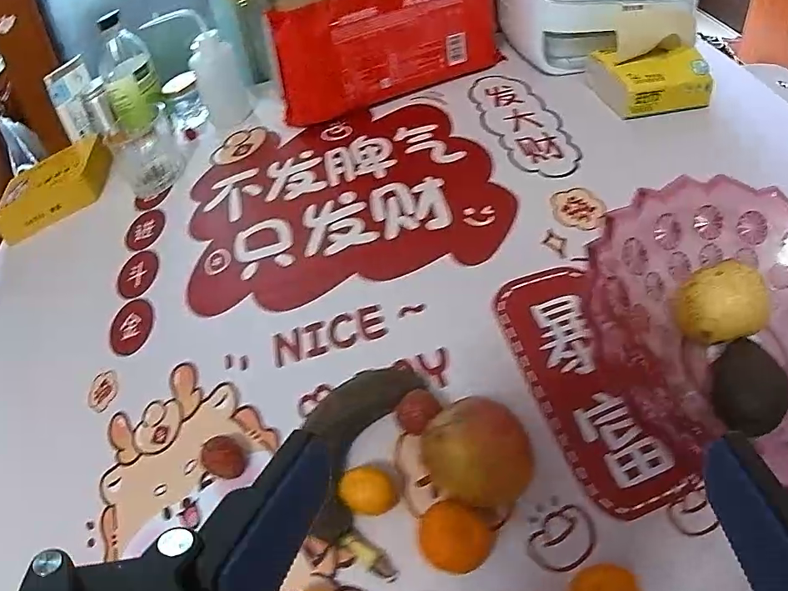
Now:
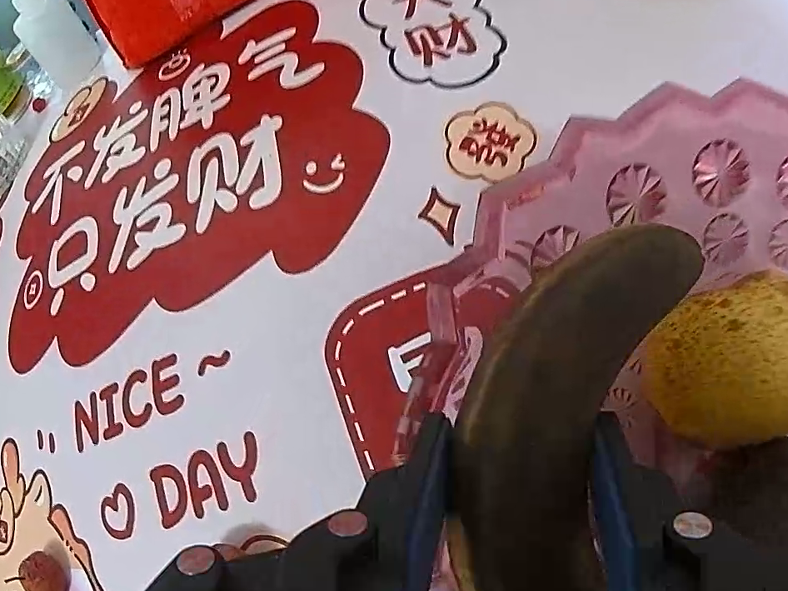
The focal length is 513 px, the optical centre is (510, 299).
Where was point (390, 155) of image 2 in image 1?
[519, 210]
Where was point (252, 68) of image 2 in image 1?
[409, 146]
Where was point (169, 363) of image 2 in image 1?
[372, 310]
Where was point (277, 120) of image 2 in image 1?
[439, 181]
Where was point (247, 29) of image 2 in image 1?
[395, 118]
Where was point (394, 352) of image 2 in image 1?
[536, 307]
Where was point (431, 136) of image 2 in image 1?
[544, 203]
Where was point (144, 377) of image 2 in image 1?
[350, 318]
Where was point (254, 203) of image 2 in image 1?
[431, 226]
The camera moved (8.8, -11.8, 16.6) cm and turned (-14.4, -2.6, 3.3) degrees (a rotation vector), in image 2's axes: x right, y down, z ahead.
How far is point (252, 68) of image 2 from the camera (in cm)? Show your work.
Match in image 1: (409, 146)
Lens distortion: too large to triangulate
Estimated depth: about 31.1 cm
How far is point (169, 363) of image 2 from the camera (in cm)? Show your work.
Match in image 1: (372, 310)
Lens distortion: too large to triangulate
Estimated depth: about 22.7 cm
